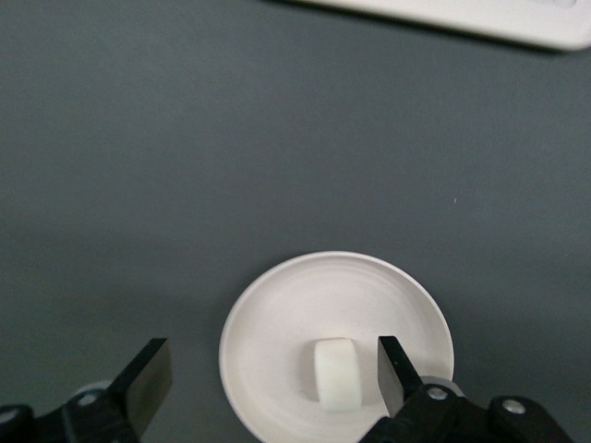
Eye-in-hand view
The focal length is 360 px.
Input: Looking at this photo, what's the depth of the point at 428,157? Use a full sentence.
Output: Looking through the camera, the point at 428,157 is about 296 millimeters away.
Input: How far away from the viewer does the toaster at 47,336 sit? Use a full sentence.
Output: I can't tell, because I don't see any toaster.
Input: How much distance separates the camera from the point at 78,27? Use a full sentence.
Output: Looking through the camera, the point at 78,27 is about 298 millimeters away.
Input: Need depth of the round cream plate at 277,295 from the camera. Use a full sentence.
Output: From where the picture was taken, the round cream plate at 277,295 is about 310 millimeters away.
